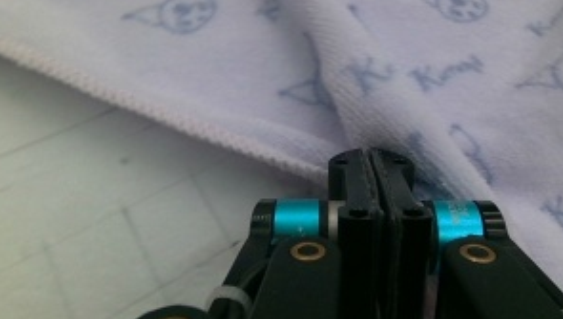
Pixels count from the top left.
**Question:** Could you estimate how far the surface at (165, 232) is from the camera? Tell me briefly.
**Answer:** The camera sees the surface at (165, 232) at a depth of 4.5 inches.

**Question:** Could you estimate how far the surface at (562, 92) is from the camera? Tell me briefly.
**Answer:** The camera sees the surface at (562, 92) at a depth of 5.1 inches.

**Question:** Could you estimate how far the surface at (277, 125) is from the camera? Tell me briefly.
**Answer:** The camera sees the surface at (277, 125) at a depth of 4.6 inches.

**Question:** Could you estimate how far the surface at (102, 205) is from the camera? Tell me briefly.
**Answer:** The camera sees the surface at (102, 205) at a depth of 4.6 inches.

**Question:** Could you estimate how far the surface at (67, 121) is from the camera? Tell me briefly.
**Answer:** The camera sees the surface at (67, 121) at a depth of 5.2 inches.

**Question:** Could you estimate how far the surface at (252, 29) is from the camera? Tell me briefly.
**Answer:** The camera sees the surface at (252, 29) at a depth of 5.6 inches.

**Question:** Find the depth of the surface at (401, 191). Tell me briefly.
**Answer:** The distance from the camera to the surface at (401, 191) is 3.2 inches.

